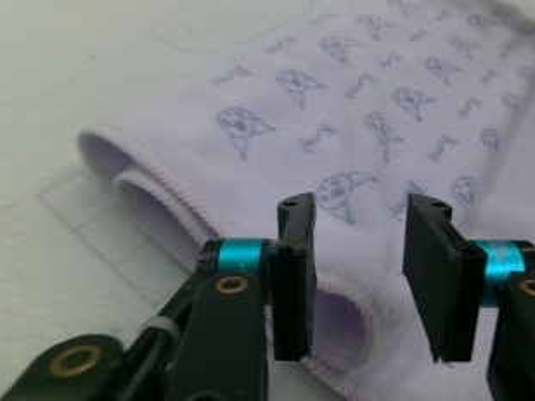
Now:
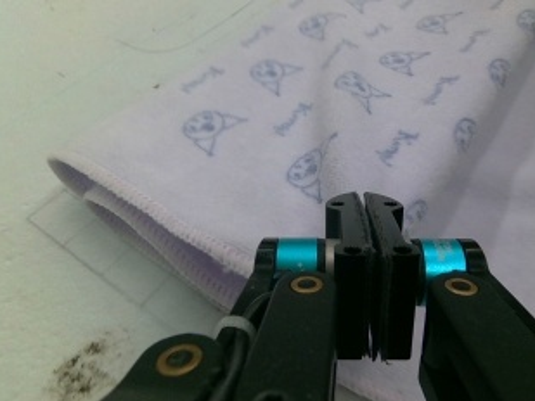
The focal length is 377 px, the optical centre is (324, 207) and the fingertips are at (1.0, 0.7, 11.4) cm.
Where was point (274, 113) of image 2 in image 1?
[300, 126]
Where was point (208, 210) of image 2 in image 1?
[241, 214]
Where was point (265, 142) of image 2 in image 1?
[293, 156]
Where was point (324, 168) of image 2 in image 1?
[352, 194]
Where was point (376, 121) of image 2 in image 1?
[395, 155]
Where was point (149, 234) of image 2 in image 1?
[191, 226]
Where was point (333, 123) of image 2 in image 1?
[355, 150]
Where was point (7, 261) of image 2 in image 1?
[10, 238]
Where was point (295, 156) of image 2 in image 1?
[321, 177]
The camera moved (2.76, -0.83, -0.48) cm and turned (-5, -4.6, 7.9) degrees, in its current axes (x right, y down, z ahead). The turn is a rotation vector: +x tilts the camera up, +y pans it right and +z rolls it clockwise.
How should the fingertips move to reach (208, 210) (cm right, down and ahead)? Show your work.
Match in image 1: (241, 214)
Lens distortion: small
Without the rotation = (241, 214) rotated by (5, 4.6, -7.9) degrees = (272, 190)
Disparity in x = 272 - 208 = 64 px
Pixels from centre = 272 - 324 = -52 px
Depth = (focal length * move right - pixels from centre * move ahead) / disparity = (377 * 2.76 - (-52) * (-0.48)) / 64 = (1040.52 - 24.96) / 64 = 1015.56 / 64 = 15.9 cm
Right of the camera = (x - centre x) * depth / focal length = (208 - 324) * 15.9 / 377 = -4.9 cm
Down from the camera = (y - centre y) * depth / focal length = (210 - 207) * 15.9 / 377 = 0.1 cm
Offset = (right, down, depth) - fingertips = (-4.9, 0.1, 15.9) - (1.0, 0.7, 11.4) = (-5.9, -0.6, 4.5) cm
Between the fingers? no
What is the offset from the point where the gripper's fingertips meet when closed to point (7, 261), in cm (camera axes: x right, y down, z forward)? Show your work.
Match in image 1: (10, 238)
Lens distortion: small
Without the rotation = (10, 238) rotated by (5, 4.6, -7.9) degrees = (65, 242)
Disparity in x = 65 - 7 = 58 px
Pixels from centre = 65 - 324 = -259 px
Depth = (focal length * move right - pixels from centre * move ahead) / disparity = (377 * 2.76 - (-259) * (-0.48)) / 58 = (1040.52 - 124.32) / 58 = 916.2 / 58 = 15.8 cm
Right of the camera = (x - centre x) * depth / focal length = (7 - 324) * 15.8 / 377 = -13.3 cm
Down from the camera = (y - centre y) * depth / focal length = (261 - 207) * 15.8 / 377 = 2.3 cm
Offset = (right, down, depth) - fingertips = (-13.3, 2.3, 15.8) - (1.0, 0.7, 11.4) = (-14.3, 1.6, 4.4) cm
Between the fingers? no
